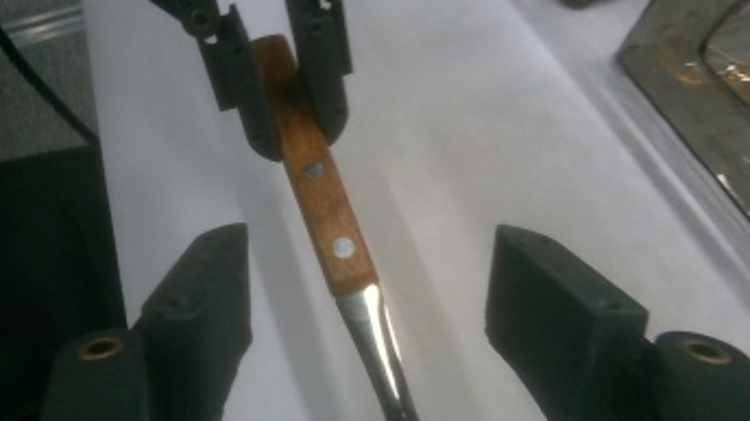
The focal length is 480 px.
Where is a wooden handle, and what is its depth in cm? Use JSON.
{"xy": [347, 267], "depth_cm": 12.5}
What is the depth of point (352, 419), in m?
0.161
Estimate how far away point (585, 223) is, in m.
0.192
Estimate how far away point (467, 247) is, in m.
0.188
